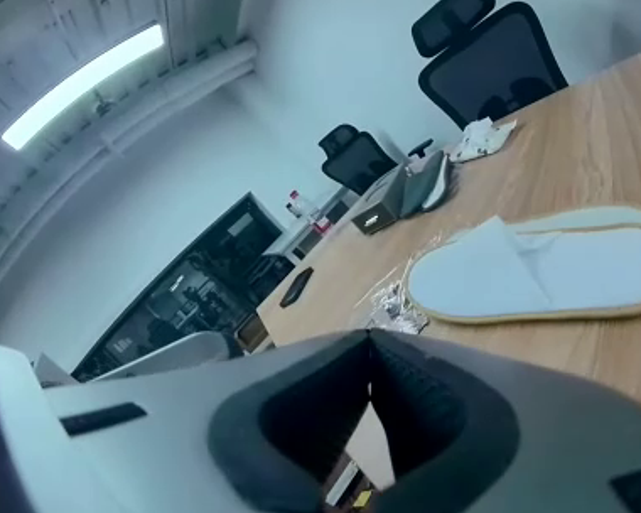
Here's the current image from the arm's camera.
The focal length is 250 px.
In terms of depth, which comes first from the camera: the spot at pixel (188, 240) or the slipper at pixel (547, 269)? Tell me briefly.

Closer: the slipper at pixel (547, 269)

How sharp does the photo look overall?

It looks rather soft, with fine details slightly blurred.

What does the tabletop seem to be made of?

Wood or wood-look laminate

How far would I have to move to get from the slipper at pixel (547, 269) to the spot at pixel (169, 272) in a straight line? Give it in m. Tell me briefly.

Best guess: 3.27 m.

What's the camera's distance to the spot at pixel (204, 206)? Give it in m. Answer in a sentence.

The spot at pixel (204, 206) sits about 2.84 m away.

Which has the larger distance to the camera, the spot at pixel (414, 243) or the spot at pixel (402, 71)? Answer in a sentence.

The spot at pixel (402, 71) is the farther one.

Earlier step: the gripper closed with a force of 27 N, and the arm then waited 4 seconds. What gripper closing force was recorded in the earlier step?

27 N

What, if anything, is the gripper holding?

Nothing

